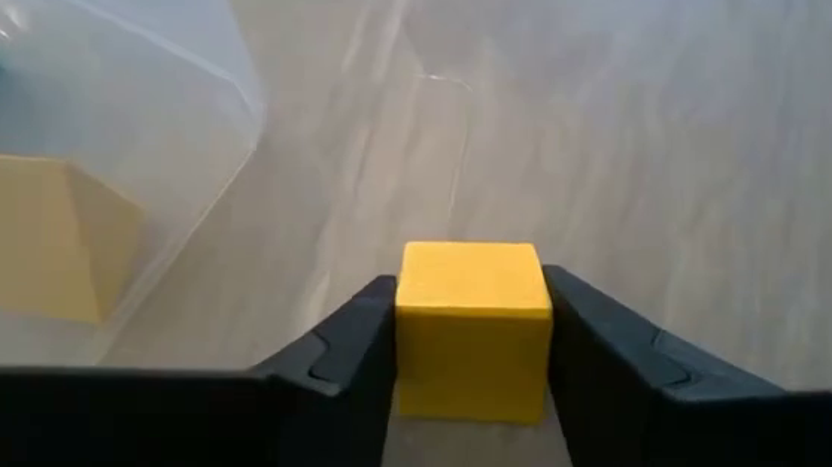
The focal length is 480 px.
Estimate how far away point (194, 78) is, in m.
0.141
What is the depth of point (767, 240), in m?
0.112
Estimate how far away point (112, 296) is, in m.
0.117
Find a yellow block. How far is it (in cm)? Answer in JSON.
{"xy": [473, 327], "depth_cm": 8.6}
